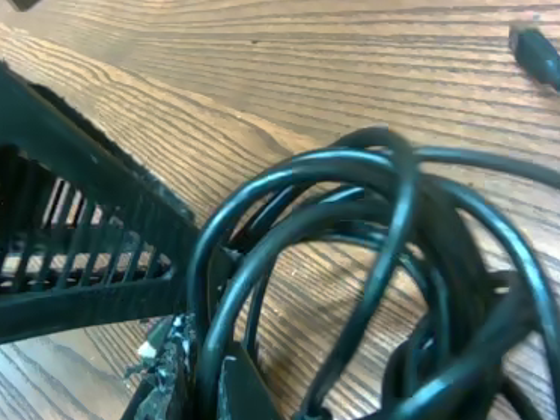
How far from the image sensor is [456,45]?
26.1 centimetres

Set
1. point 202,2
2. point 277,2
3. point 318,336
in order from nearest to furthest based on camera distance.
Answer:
1. point 318,336
2. point 277,2
3. point 202,2

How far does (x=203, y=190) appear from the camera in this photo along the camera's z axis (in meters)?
0.287

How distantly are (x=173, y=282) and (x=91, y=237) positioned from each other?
2.4 centimetres

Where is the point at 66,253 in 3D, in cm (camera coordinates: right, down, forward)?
(-5.0, 1.0, 11.0)

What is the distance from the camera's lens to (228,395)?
0.070 m

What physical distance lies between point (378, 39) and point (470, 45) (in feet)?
0.169

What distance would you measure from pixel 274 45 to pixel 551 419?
251mm

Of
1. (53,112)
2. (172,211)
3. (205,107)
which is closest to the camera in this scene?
(53,112)

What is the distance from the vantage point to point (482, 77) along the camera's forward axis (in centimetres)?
24.5

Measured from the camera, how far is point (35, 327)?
104 mm

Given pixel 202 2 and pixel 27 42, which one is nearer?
pixel 202 2

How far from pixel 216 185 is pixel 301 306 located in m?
0.094

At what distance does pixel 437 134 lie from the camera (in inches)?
9.45

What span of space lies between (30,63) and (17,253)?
471 mm

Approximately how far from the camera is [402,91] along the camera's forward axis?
0.857 feet

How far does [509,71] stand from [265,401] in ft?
0.733

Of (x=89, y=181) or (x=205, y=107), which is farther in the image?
(x=205, y=107)

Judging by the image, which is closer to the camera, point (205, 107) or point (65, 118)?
point (65, 118)

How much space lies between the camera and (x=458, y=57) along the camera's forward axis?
0.257m

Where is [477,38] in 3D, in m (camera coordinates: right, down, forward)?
(0.100, -0.088, 0.258)

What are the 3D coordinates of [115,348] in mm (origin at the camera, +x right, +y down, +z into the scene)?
(-89, 75, 257)

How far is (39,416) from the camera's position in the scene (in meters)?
0.256
